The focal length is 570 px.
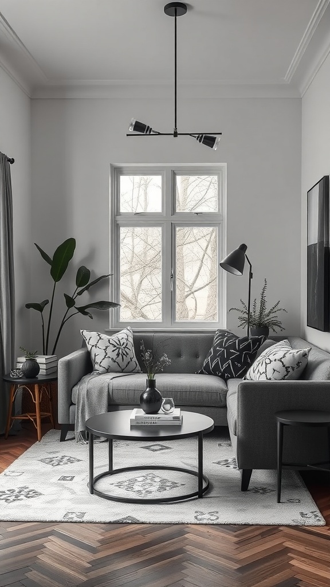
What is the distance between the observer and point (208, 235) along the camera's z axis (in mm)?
5523

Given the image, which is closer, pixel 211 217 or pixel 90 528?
pixel 90 528

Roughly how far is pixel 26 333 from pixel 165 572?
3.39 metres

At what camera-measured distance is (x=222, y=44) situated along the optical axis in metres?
4.38

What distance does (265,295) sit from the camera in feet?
17.4

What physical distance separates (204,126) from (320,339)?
2300 mm

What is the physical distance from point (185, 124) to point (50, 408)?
2.88 m

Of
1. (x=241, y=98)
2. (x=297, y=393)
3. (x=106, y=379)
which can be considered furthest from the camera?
(x=241, y=98)

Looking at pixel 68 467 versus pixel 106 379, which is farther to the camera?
pixel 106 379

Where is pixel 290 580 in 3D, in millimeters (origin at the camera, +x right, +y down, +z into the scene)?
(493, 1132, 2227)

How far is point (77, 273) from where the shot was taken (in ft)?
17.2

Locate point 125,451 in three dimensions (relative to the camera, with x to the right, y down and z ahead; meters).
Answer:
(-0.29, 1.13, 4.05)

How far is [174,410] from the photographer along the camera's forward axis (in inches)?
132

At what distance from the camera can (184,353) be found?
5.01 metres

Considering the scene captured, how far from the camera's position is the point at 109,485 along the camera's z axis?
330 cm

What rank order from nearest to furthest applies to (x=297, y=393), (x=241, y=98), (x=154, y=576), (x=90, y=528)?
(x=154, y=576) < (x=90, y=528) < (x=297, y=393) < (x=241, y=98)

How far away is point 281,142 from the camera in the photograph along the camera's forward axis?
5.30 metres

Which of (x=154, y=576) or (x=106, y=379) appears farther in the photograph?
(x=106, y=379)

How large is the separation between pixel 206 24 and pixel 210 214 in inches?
73.1

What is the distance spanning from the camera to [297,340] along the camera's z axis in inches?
189

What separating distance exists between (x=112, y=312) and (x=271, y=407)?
2551 mm

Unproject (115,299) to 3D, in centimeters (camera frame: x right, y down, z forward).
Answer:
(-48, 6, 550)

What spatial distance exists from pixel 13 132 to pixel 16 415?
2.43m
